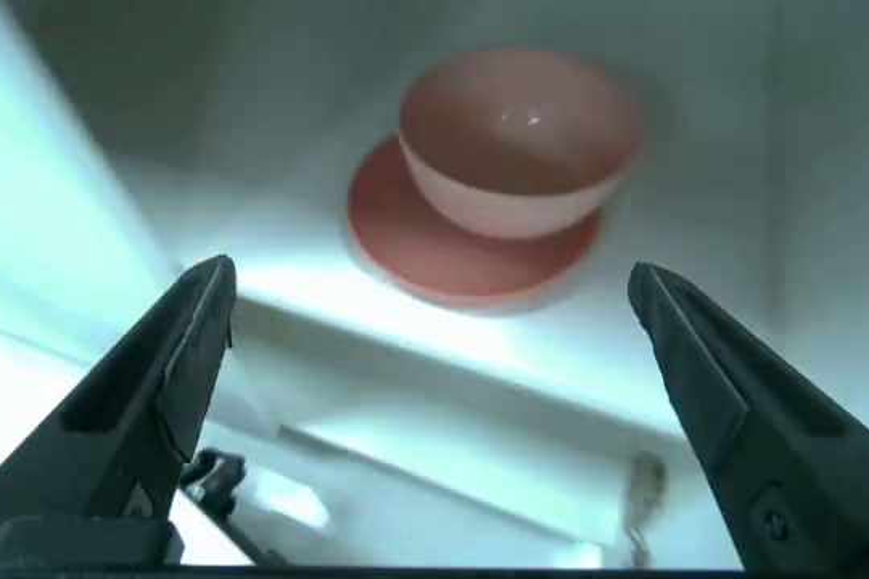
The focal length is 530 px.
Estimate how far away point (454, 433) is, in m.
0.567
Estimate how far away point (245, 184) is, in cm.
40.8
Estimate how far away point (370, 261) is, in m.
0.336
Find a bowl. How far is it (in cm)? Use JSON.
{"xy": [518, 121], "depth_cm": 34.7}
